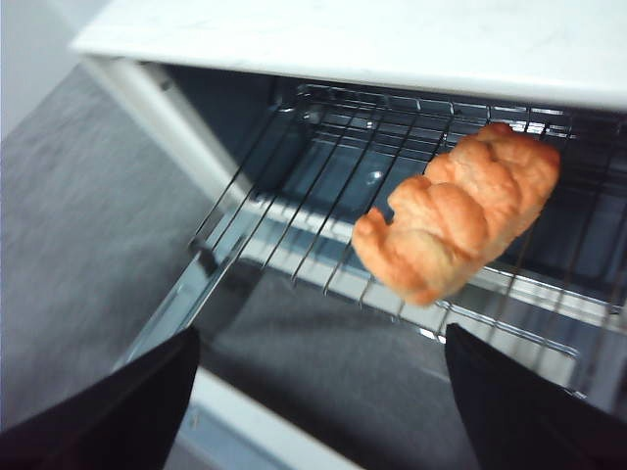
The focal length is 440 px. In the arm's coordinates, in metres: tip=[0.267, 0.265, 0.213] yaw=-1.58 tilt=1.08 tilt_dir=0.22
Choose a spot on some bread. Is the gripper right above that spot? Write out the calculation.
Bread: pixel (461, 211)
Going straight down, the gripper lands at: (440, 466)
Gap right in the picture ≈ 0.044 m
Gap up in the picture ≈ 0.075 m
Picture right, in the arm's axes = (cos(yaw), sin(yaw)) = (cos(-1.58), sin(-1.58)) = (-0.009, -1.000)
Picture up, in the arm's axes = (-sin(yaw), cos(yaw)) = (1.000, -0.009)
Move = gap right * picture right + gap up * picture up = 0.044 * (-0.009, -1.000) + 0.075 * (1.000, -0.009) = (0.075, -0.045) m
Goal = tip + move = (0.267, 0.265) + (0.075, -0.045) = (0.342, 0.220) m
Distance to move = sqrt(0.075^2 + (-0.045)^2) = 0.087 m
Lined up (within 0.02 m)? 0.087 >= 0.02, so no
